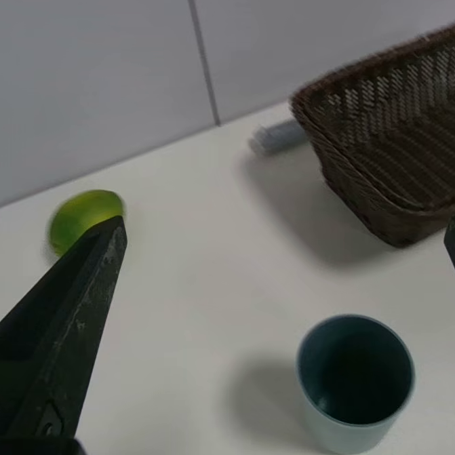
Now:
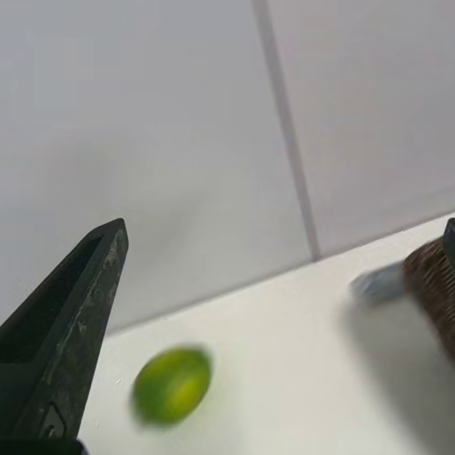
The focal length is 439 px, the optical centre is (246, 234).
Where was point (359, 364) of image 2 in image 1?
[257, 201]
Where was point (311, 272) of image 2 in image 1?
[214, 135]
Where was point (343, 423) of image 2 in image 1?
[245, 244]
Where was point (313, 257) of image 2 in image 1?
[215, 121]
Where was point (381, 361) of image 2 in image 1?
[276, 196]
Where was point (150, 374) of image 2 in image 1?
[64, 214]
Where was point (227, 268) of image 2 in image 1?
[134, 130]
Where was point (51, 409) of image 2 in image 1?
on the gripper
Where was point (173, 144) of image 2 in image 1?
out of view
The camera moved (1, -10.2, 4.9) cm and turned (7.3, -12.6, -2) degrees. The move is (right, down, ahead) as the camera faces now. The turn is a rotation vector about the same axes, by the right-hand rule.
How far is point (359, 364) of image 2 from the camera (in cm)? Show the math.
In image 1: (257, 201)
Lens distortion: small
Without the rotation = (257, 201) rotated by (-7.3, 12.6, 2) degrees = (356, 259)
Disparity in y = 259 - 364 = -105 px
Pixels from centre = 259 - 234 = 25 px
Depth = (focal length * move down - pixels from centre * move ahead) / disparity = (439 * (-10.2) - 25 * 4.9) / (-105) = (-4477.8 - 122.5) / (-105) = -4600.3 / (-105) = 43.8 cm
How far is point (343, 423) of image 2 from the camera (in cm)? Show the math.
In image 1: (245, 244)
Lens distortion: small
Without the rotation = (245, 244) rotated by (-7.3, 12.6, 2) degrees = (342, 303)
Disparity in y = 303 - 423 = -120 px
Pixels from centre = 303 - 234 = 69 px
Depth = (focal length * move down - pixels from centre * move ahead) / disparity = (439 * (-10.2) - 69 * 4.9) / (-120) = (-4477.8 - 338.1) / (-120) = -4815.9 / (-120) = 40.1 cm
